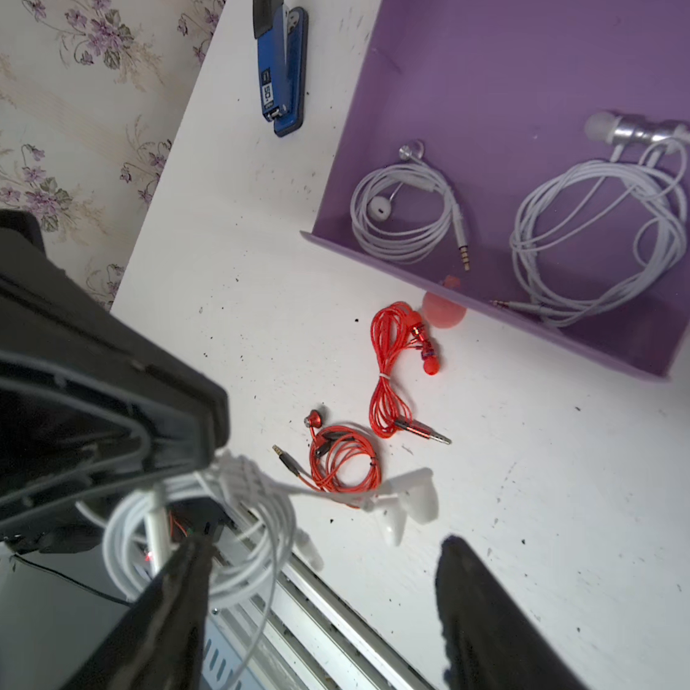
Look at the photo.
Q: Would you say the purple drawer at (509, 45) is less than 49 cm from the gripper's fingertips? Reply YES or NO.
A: YES
